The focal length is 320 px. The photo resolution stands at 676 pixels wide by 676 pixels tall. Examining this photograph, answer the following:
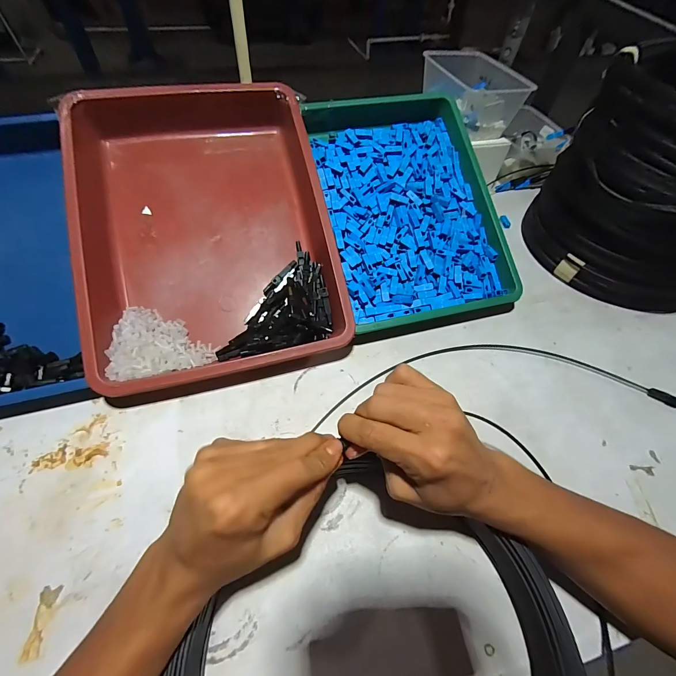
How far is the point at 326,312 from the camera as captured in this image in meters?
0.380

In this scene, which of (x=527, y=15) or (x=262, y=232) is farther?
(x=527, y=15)

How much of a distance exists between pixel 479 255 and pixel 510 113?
0.266 m

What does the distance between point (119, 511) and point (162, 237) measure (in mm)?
295

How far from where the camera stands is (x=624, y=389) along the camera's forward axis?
1.167 feet

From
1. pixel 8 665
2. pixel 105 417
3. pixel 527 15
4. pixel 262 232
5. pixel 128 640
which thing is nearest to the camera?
pixel 128 640

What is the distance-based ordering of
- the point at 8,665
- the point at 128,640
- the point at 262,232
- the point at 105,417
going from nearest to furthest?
the point at 128,640
the point at 8,665
the point at 105,417
the point at 262,232

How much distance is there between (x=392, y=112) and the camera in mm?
467

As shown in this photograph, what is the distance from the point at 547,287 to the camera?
45.9cm

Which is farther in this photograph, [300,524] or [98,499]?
[98,499]

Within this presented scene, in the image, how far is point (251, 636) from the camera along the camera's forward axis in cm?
23.3

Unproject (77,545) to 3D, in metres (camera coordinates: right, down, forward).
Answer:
(-0.211, 0.167, 0.260)

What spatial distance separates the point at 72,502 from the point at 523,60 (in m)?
1.943

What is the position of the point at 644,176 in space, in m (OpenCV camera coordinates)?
(0.320, -0.169, 0.335)

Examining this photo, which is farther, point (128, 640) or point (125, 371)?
point (125, 371)

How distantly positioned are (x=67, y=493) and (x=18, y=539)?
0.132 feet

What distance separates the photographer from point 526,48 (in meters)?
1.312

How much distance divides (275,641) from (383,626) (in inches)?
3.13

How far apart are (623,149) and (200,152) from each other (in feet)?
1.607

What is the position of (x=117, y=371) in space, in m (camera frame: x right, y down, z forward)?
(-0.218, 0.033, 0.318)

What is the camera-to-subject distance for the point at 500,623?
24.1cm

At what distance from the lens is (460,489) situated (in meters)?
0.204

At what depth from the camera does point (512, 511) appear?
21.9 centimetres
